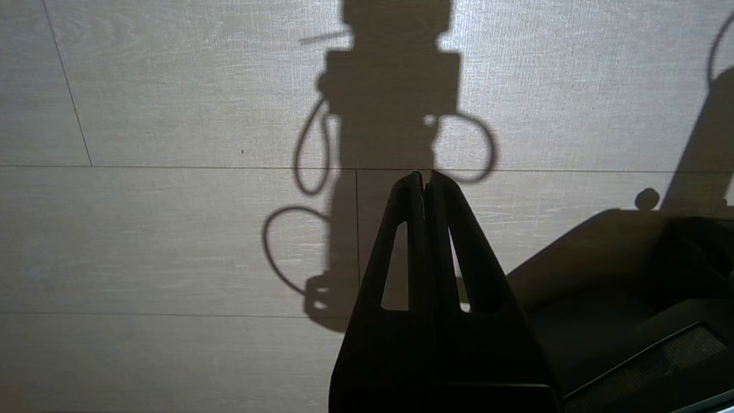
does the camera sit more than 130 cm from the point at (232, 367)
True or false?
false
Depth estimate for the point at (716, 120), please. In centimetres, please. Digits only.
40.6
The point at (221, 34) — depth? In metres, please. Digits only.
0.404
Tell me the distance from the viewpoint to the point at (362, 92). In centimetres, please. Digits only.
41.8
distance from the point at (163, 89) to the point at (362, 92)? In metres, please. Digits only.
0.199
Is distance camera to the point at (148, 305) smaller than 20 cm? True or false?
false
